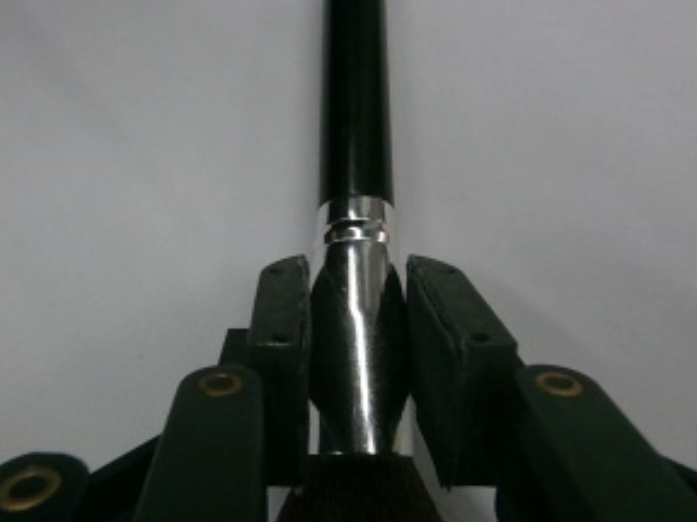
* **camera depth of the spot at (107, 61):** 14.3 cm
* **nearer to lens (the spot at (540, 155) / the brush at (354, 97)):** the brush at (354, 97)
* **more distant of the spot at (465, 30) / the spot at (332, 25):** the spot at (465, 30)
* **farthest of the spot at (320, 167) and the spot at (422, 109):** the spot at (422, 109)
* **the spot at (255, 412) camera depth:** 6.1 cm
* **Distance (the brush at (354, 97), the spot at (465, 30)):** 6.6 cm
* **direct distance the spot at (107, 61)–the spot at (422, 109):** 8.8 cm
